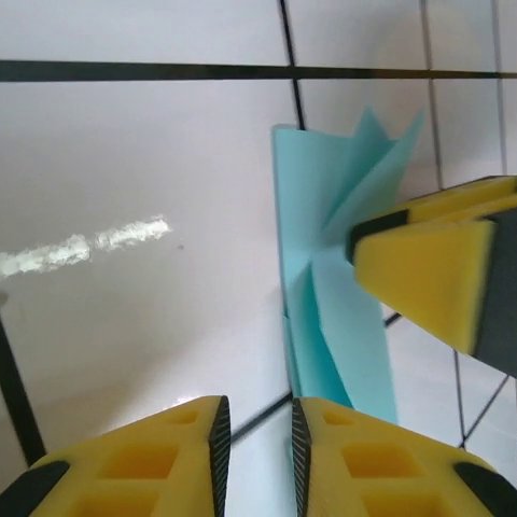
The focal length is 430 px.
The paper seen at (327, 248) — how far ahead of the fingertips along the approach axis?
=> 0.066 m.
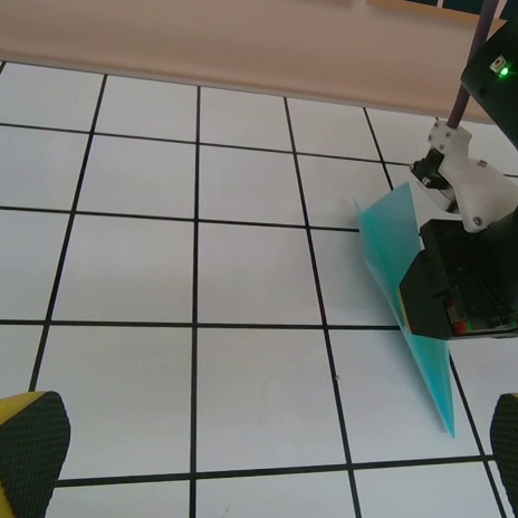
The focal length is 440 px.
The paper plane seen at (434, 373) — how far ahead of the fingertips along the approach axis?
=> 0.179 m.
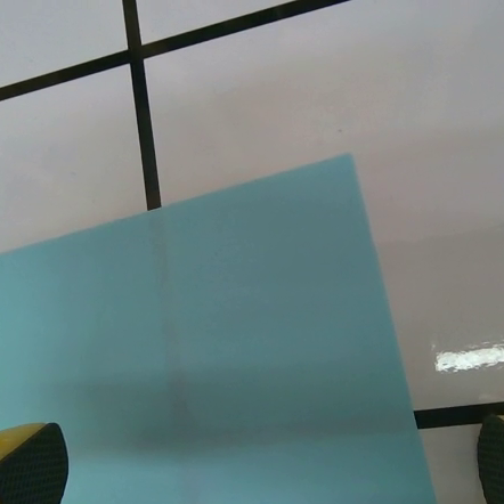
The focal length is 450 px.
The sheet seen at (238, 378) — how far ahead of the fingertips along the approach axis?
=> 0.017 m.
